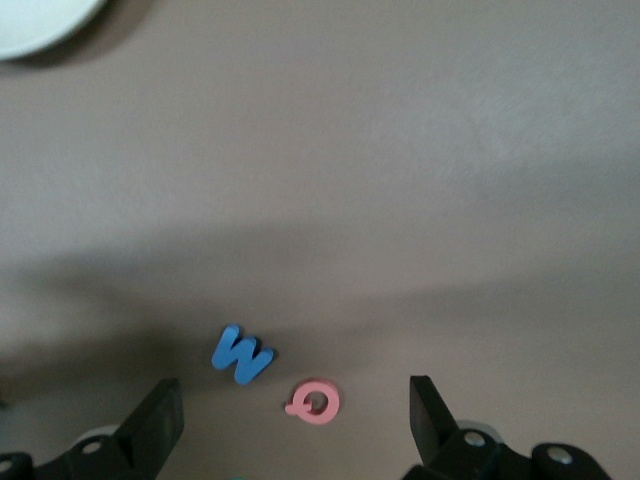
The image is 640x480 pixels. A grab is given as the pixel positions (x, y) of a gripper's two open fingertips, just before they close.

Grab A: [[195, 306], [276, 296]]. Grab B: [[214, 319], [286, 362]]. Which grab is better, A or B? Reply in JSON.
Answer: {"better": "B", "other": "misses"}

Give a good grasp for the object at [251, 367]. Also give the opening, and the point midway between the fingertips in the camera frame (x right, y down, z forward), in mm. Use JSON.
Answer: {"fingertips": [[206, 329], [275, 377]], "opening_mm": 60, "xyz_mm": [-58, 80, 275]}

